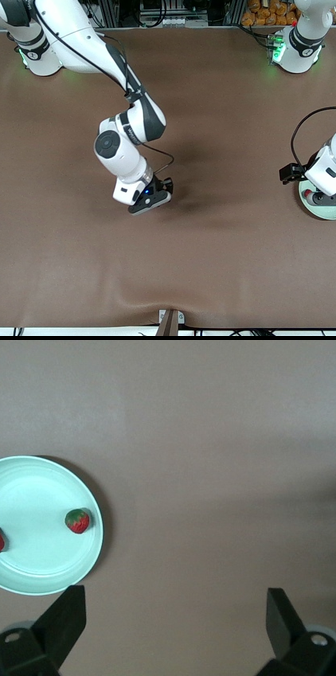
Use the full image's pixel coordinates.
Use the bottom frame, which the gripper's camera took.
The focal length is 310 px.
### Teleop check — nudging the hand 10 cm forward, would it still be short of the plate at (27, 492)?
yes

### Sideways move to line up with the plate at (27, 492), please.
Just about 8.8 in left.

